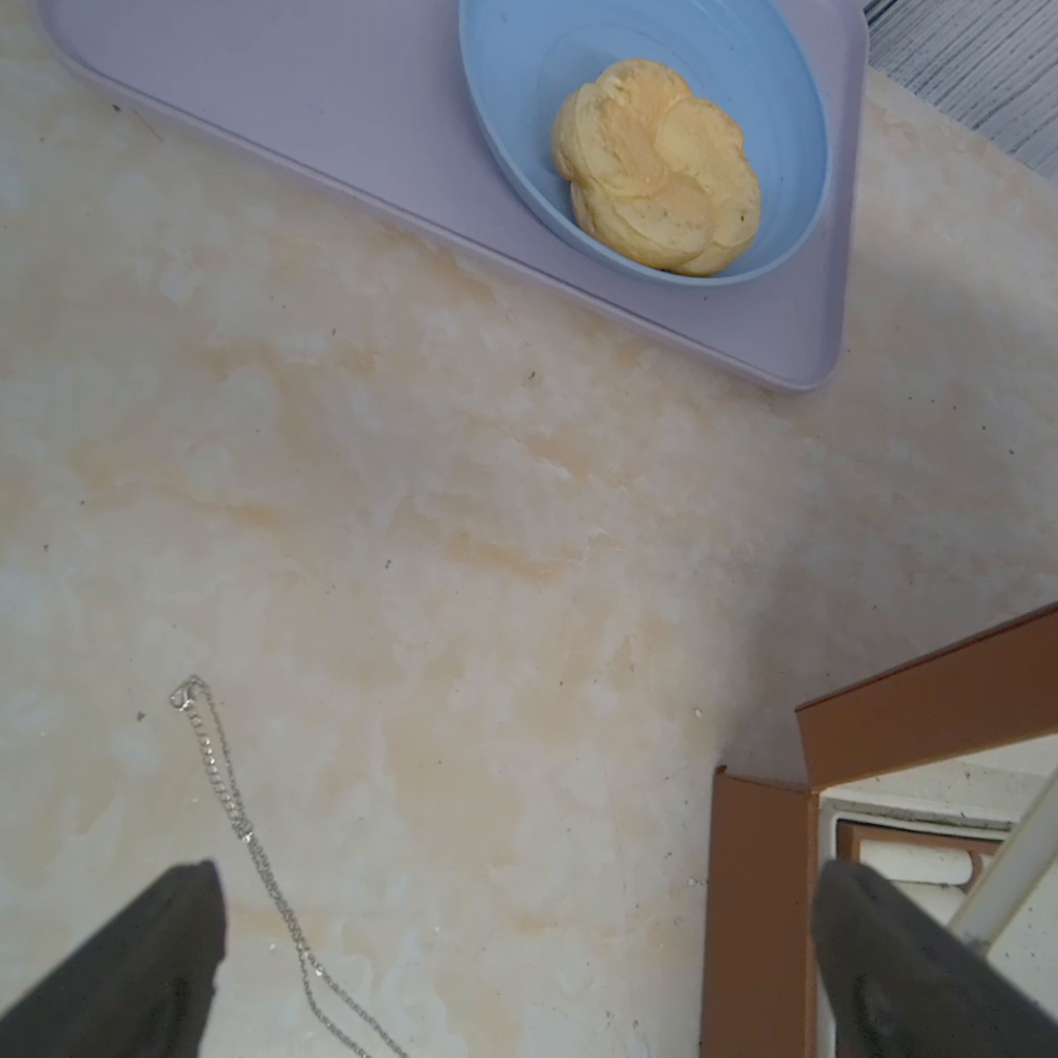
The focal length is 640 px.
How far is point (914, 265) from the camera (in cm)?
37.8
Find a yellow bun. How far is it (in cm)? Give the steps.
Position in the image: (652, 164)
Edge pixels: (566, 100), (748, 246)
Size in the image = √((748 − 566)² + (246 − 100)²) = 233 px
Physical size ≈ 10.0 cm
Depth = focal length × physical size ÷ size in the image = 640 × 10.0 ÷ 233 = 27.5 cm
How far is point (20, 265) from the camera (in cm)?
22.8
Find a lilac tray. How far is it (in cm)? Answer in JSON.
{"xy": [270, 29], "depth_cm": 27.1}
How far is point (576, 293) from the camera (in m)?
0.28
